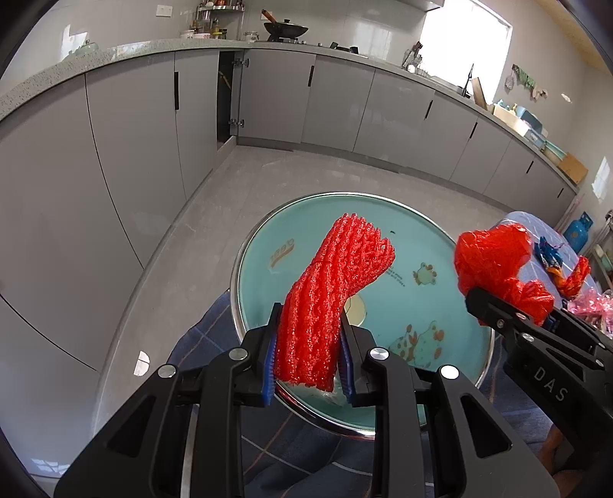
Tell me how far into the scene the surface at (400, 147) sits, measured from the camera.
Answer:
I'd estimate 151.9 cm.
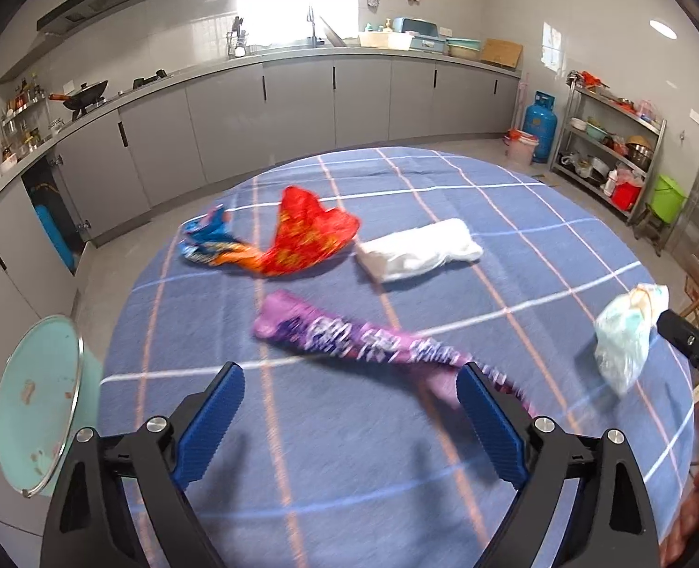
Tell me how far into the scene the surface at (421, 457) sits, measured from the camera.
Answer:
I'd estimate 13.5 cm.
